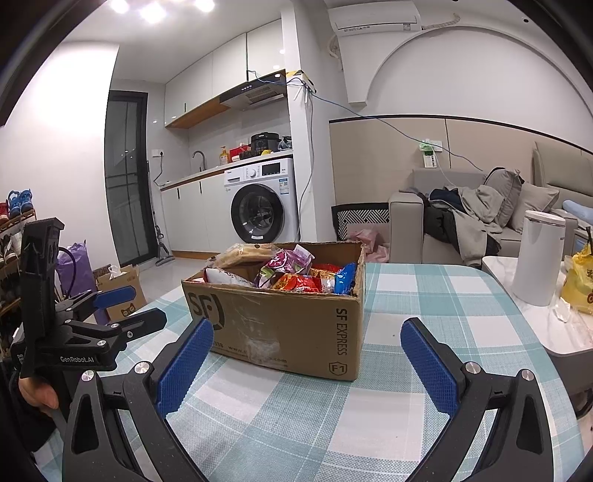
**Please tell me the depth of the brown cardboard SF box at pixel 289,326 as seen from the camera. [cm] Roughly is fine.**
roughly 20 centimetres

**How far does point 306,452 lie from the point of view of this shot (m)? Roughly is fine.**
roughly 0.13 metres

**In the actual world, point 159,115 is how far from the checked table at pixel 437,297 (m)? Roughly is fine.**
roughly 3.67 metres

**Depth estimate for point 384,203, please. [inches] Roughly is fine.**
roughly 85 inches

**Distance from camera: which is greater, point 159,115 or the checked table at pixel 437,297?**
point 159,115

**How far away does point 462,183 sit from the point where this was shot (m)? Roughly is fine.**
roughly 1.68 metres

